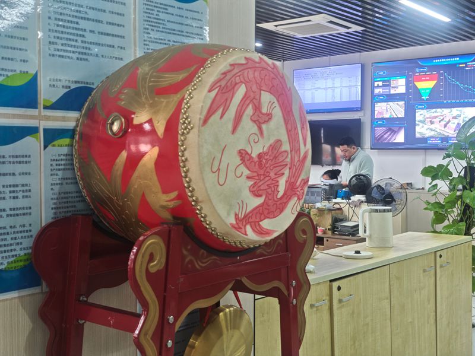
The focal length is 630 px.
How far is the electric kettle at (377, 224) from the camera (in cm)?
341.3
